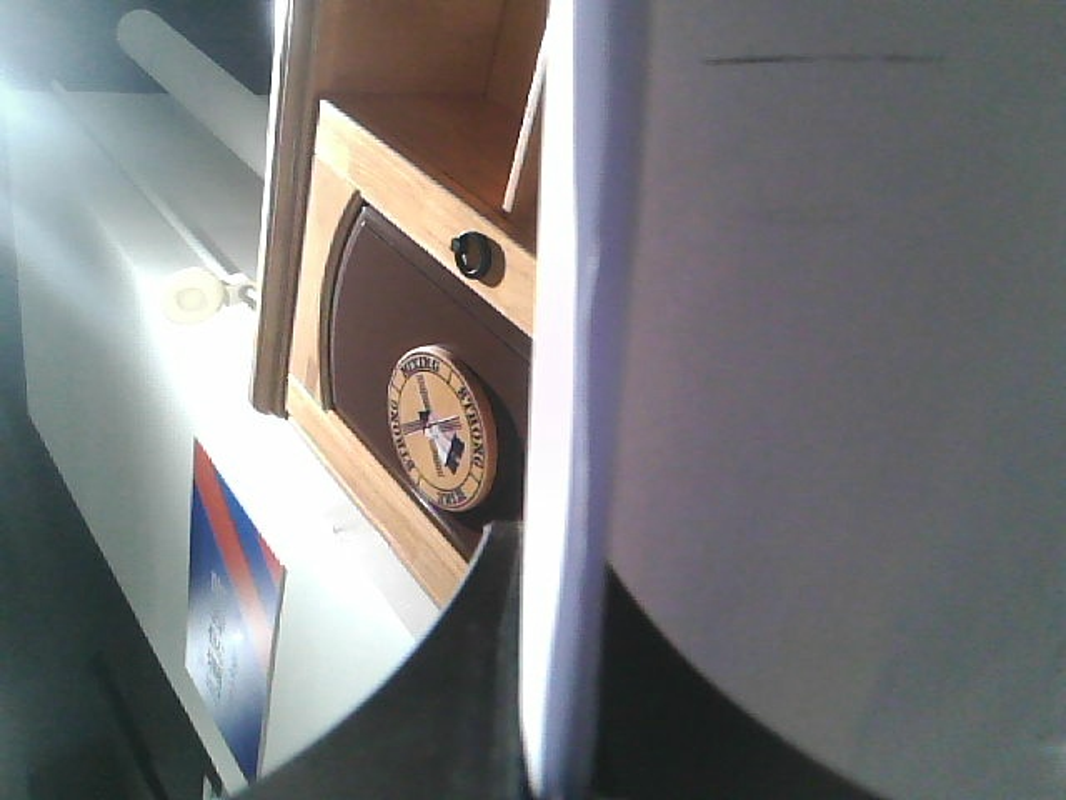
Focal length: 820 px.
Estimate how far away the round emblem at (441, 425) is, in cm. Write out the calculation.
Actual span ≈ 18.3 cm
Opposite edges: (426, 347), (459, 511)
Span in the image = √((459 − 426)² + (511 − 347)²) = 167 px
Depth = focal length × actual span ÷ span in the image = 820 × 18.3 ÷ 167 = 89.9 cm
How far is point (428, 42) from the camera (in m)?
1.006
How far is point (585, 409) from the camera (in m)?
0.075
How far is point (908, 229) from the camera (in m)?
0.235
